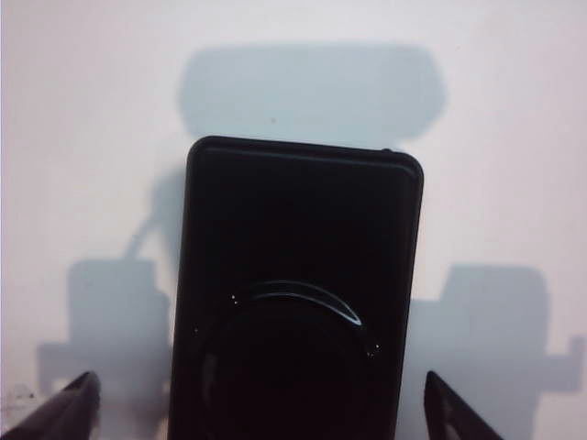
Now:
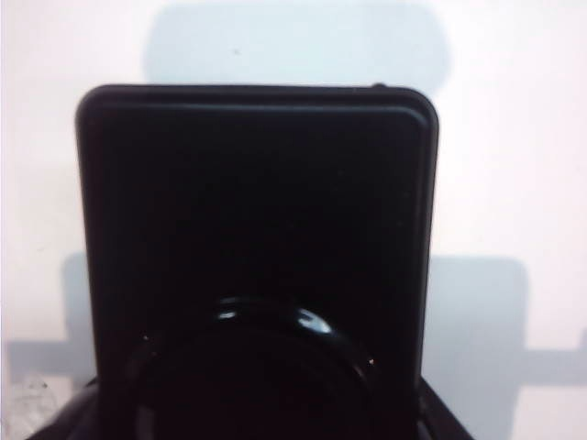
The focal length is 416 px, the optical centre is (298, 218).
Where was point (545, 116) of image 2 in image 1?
[535, 179]
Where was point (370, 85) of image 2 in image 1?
[380, 149]
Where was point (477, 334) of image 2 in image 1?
[476, 372]
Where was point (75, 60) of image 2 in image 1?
[129, 120]
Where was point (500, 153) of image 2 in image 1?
[496, 210]
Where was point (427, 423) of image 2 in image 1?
on the gripper
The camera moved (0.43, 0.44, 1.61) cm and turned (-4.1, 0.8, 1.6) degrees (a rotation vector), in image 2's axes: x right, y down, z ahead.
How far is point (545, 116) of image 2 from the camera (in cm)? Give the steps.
In image 1: (535, 179)
Lens distortion: small
Without the rotation = (535, 179) rotated by (4.1, -0.8, -1.6) degrees = (528, 143)
Parallax in y = 143 - 116 = 27 px
Pixels from centre = 143 - 218 = -75 px
Depth = (focal length * move down - pixels from centre * move ahead) / parallax = (416 * 0.44 - (-75) * 1.61) / 27 = (183.04 - (-120.75)) / 27 = 303.79 / 27 = 11.3 cm
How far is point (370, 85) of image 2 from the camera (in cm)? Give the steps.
In image 1: (380, 149)
Lens distortion: small
Without the rotation = (380, 149) rotated by (4.1, -0.8, -1.6) degrees = (373, 116)
Parallax in y = 116 - 85 = 31 px
Pixels from centre = 116 - 218 = -102 px
Depth = (focal length * move down - pixels from centre * move ahead) / parallax = (416 * 0.44 - (-102) * 1.61) / 31 = (183.04 - (-164.22)) / 31 = 347.26 / 31 = 11.2 cm
